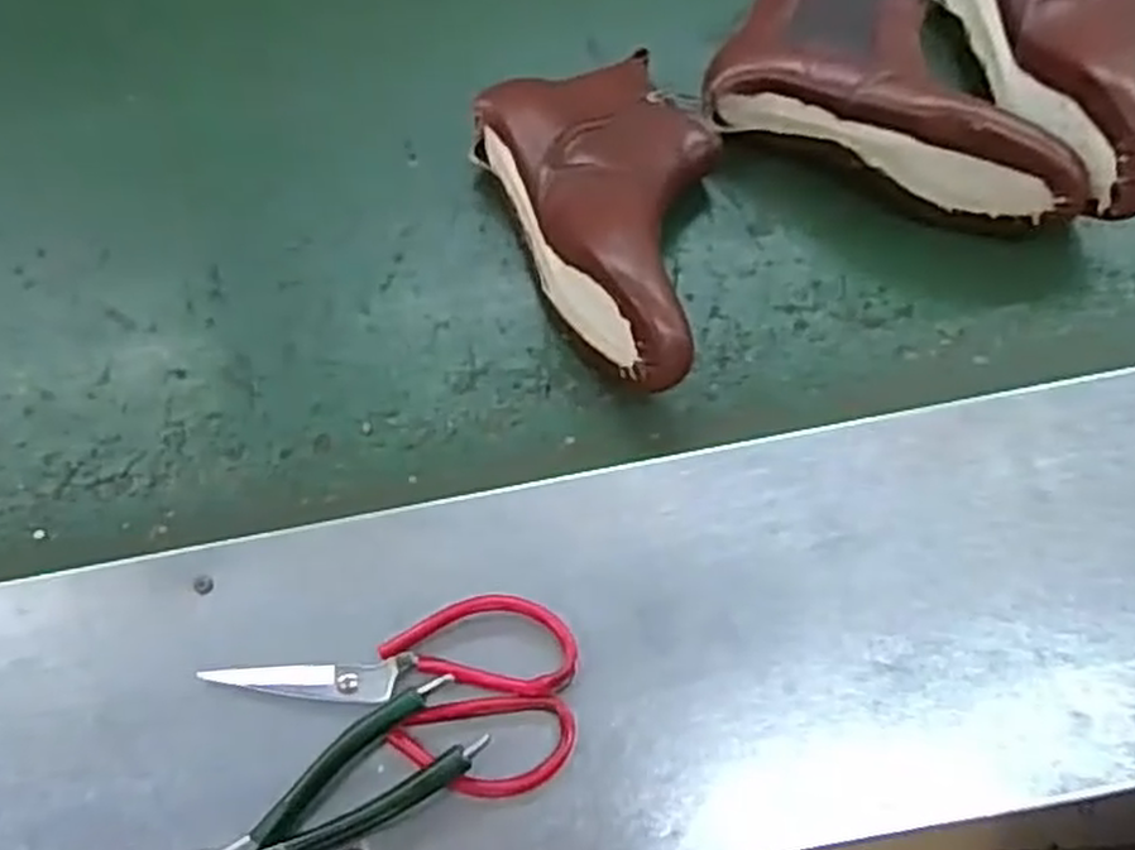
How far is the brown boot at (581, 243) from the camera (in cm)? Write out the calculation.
Opposite edges: (514, 78), (670, 388)
Physical size ≈ 22.6 cm
Size in the image = sqrt((670 - 514)^2 + (388 - 78)^2) = 347 px
Focal length ≈ 950 px
Distance = focal length * physical size / size in the image = 950 * 22.6 / 347 = 61.9 cm
